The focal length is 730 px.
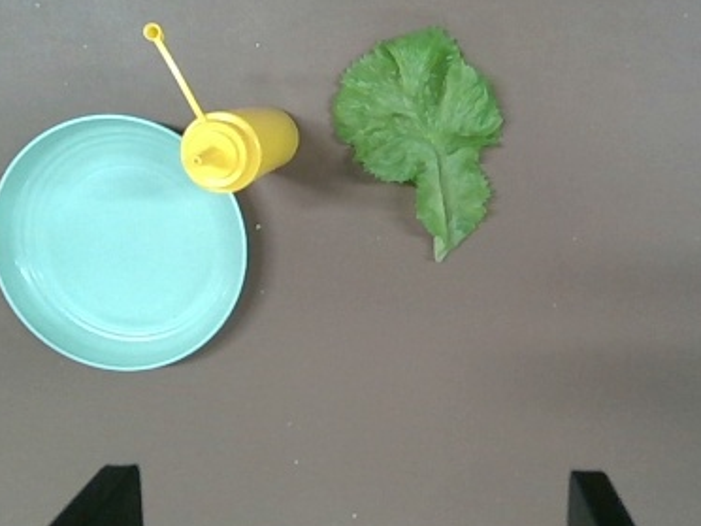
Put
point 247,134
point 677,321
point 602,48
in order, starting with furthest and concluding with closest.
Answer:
1. point 677,321
2. point 602,48
3. point 247,134

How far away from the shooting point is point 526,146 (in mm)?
543

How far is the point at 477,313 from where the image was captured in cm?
57.6

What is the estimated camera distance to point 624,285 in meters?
0.558

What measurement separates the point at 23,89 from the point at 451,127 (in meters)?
0.331

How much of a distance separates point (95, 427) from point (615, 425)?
0.429 metres

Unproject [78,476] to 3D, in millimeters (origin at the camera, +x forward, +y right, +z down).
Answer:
(644, -228, 179)

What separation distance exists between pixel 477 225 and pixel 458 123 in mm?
81

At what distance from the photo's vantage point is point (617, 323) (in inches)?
22.24

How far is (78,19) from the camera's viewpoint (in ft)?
1.834

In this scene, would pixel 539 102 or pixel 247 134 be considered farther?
pixel 539 102

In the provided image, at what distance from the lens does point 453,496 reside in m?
0.612

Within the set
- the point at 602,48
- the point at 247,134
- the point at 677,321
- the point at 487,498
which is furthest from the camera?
the point at 487,498

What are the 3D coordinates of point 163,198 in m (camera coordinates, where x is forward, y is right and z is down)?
(0.575, -0.144, -0.050)

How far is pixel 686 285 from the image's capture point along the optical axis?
553 millimetres

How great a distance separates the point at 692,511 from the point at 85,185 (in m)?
0.556

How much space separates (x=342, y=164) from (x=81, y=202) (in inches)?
8.06

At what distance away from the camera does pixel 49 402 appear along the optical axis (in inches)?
24.86

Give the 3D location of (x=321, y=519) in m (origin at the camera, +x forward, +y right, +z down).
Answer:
(0.629, -0.023, 0.215)

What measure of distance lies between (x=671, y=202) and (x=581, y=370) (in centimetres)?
15.0

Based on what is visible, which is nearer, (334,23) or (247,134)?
(247,134)

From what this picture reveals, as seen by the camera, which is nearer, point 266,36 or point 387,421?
point 266,36

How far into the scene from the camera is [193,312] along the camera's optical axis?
587mm
